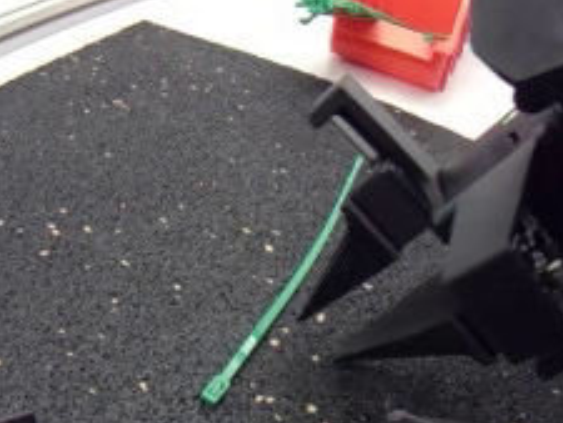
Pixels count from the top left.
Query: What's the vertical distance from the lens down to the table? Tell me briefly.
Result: The camera is at 22.7 cm.
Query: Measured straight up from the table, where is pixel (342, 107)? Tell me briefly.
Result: Its height is 12.9 cm.
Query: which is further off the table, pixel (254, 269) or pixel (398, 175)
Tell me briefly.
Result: Pixel (398, 175) is higher.
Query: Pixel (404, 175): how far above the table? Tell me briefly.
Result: It's 11.3 cm up.
